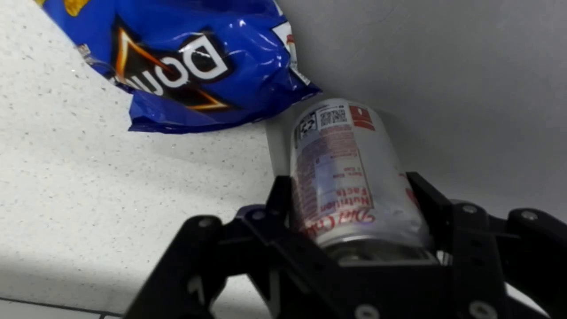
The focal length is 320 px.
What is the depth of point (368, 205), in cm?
12.5
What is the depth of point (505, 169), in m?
0.261
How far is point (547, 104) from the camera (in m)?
0.230
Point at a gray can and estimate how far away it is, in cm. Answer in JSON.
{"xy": [345, 163], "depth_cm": 14.2}
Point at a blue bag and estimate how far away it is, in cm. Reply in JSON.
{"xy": [248, 57], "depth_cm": 16.4}
